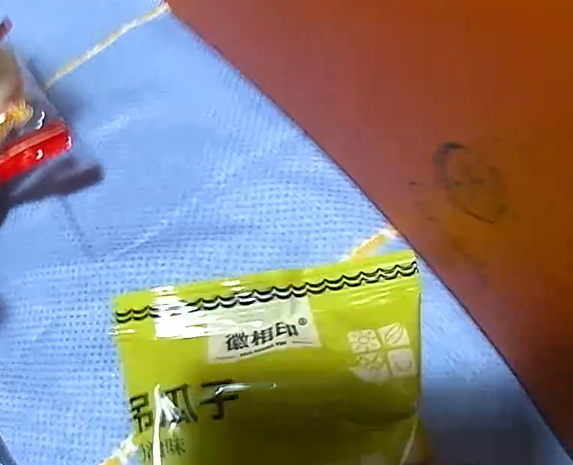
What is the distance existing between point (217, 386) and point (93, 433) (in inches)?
1.38

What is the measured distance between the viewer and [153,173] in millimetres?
133

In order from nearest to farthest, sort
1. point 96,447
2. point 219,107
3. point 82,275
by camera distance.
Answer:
point 96,447, point 82,275, point 219,107

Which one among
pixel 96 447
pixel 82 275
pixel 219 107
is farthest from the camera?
pixel 219 107

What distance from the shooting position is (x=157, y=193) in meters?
0.130

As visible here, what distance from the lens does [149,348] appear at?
0.102 meters

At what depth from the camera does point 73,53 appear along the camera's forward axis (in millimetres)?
166

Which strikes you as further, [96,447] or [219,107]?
[219,107]

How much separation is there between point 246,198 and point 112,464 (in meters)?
0.077

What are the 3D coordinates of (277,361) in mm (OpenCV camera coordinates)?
(-2, 28, 99)

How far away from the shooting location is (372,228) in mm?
123

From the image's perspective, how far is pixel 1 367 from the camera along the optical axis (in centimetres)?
10.7

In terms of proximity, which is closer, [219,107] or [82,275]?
[82,275]

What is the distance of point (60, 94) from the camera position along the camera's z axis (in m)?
0.155

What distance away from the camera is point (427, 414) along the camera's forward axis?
0.100m

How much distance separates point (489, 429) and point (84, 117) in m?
0.155

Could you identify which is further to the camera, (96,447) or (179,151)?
(179,151)

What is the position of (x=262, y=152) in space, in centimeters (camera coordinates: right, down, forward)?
(-0.7, -2.4, 13.6)

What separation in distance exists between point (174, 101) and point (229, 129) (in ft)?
0.078

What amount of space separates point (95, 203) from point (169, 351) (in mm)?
55

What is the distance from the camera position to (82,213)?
5.07 inches

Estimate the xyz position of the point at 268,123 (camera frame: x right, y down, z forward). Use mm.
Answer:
(-6, -34, 142)
